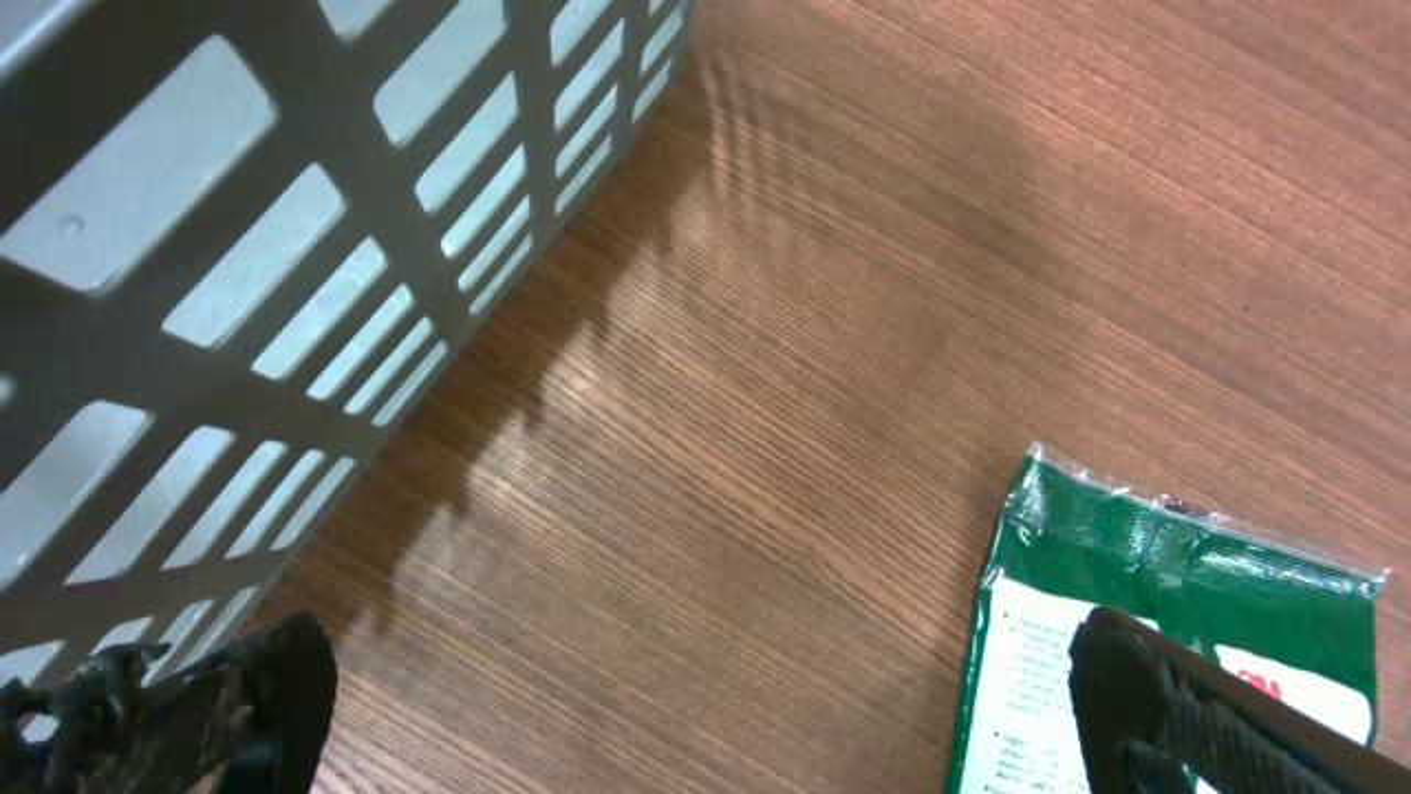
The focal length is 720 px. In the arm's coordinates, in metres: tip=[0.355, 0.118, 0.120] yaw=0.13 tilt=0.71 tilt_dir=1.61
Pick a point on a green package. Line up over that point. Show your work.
Green package: pixel (1251, 598)
Where the gripper would land: (667, 611)
Error right in the image ~ 0.194 m
Error up in the image ~ 0.005 m
Image right, in the arm's axes = (cos(yaw), sin(yaw)) = (cos(0.13), sin(0.13)) = (0.992, 0.130)
Image up, in the arm's axes = (-sin(yaw), cos(yaw)) = (-0.130, 0.992)
Move = error right * image right + error up * image up = 0.194 * (0.992, 0.130) + 0.005 * (-0.130, 0.992) = (0.192, 0.030) m
Goal = tip + move = (0.355, 0.118) + (0.192, 0.030) = (0.547, 0.148) m
Distance to move = sqrt(0.192**2 + 0.030**2) = 0.194 m
Already lined up (within 0.02 m)? 0.194 >= 0.02, so no
